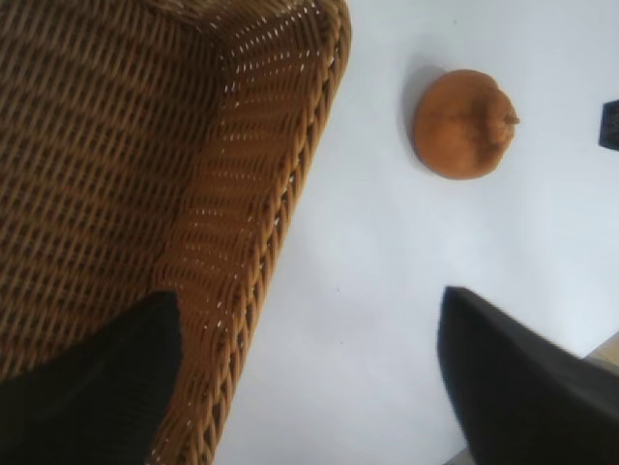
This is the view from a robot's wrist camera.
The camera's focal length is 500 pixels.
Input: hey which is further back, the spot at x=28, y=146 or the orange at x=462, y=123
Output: the orange at x=462, y=123
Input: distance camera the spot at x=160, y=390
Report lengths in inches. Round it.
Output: 4 inches
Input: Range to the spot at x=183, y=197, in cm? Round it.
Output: 30 centimetres
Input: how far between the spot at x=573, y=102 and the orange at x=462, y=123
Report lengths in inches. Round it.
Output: 9 inches
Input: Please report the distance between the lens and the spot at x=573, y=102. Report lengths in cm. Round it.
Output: 53 centimetres
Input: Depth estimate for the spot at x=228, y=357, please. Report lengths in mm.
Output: 238 millimetres
